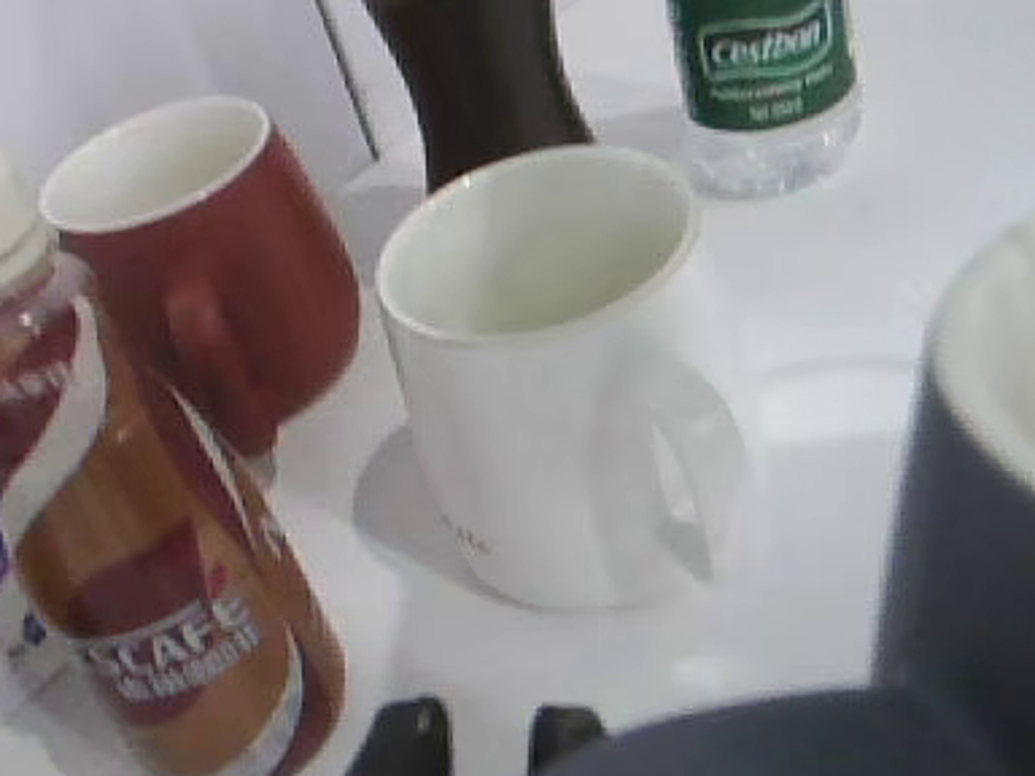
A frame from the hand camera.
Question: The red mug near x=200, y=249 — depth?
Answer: ~39.8 centimetres

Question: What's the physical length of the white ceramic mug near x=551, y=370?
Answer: ~12.0 centimetres

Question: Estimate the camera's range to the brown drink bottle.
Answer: ~27.6 centimetres

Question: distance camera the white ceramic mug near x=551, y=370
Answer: ~29.3 centimetres

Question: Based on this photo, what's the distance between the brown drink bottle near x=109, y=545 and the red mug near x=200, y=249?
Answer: ~14.6 centimetres

